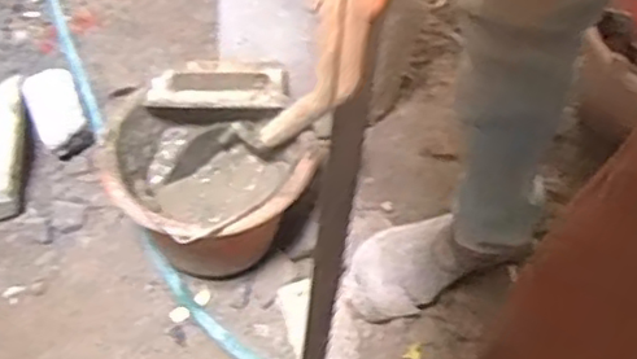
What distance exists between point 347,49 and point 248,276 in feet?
2.292

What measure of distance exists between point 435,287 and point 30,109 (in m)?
0.599

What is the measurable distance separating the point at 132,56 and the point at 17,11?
0.749ft

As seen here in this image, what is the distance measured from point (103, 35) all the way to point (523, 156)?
0.706 meters

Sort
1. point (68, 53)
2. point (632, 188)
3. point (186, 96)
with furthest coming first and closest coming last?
1. point (68, 53)
2. point (186, 96)
3. point (632, 188)

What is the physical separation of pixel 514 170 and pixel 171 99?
0.407 meters

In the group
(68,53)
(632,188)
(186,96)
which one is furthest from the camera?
(68,53)

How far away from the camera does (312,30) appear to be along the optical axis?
94.2 centimetres

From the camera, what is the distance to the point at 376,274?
3.027 ft

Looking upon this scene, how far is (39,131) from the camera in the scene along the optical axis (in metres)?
1.043

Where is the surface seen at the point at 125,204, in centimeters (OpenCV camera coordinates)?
(-21.3, 2.7, 83.2)

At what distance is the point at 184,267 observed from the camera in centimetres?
97.0

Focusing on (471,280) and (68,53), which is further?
(68,53)

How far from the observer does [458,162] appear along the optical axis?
43.61 inches

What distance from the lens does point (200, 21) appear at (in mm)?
1241

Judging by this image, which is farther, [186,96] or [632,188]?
[186,96]

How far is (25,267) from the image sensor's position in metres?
0.990

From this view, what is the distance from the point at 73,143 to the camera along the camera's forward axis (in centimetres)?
108.1

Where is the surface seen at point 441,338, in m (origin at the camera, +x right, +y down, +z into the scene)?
(0.148, 0.195, 0.944)

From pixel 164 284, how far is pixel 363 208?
0.282m

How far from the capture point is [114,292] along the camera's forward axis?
96.9 centimetres

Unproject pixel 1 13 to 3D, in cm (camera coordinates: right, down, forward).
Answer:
(-51.7, -27.1, 122.6)
